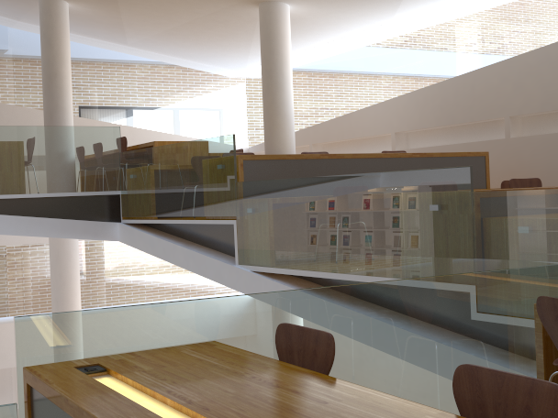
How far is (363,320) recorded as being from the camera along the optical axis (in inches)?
142

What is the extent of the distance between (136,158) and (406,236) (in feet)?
14.4

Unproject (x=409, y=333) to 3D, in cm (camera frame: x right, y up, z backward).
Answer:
(59, -57, -372)

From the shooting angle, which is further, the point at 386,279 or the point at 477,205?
the point at 386,279

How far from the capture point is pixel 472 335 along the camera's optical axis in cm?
388

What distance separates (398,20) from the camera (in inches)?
459

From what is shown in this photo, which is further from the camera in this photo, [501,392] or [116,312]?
[116,312]

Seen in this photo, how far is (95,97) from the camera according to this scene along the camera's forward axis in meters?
14.3

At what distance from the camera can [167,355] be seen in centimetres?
300

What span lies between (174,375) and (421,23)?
954 cm

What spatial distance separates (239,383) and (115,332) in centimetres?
81

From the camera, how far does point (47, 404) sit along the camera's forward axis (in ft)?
8.69

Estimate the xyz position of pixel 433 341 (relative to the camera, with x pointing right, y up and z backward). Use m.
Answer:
(0.71, -0.61, -3.78)

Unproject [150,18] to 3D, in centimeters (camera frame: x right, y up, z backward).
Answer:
(-199, 293, -1245)

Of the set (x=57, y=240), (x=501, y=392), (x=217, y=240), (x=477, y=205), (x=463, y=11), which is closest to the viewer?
(x=501, y=392)

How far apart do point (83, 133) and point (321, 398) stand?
766 centimetres

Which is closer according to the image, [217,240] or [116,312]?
[116,312]

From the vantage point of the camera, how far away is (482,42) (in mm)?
10389

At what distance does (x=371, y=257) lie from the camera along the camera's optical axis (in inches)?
238

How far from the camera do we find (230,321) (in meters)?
3.34

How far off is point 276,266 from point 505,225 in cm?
250

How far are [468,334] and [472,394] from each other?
171cm

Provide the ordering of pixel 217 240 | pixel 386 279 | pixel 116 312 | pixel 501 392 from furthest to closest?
1. pixel 217 240
2. pixel 386 279
3. pixel 116 312
4. pixel 501 392
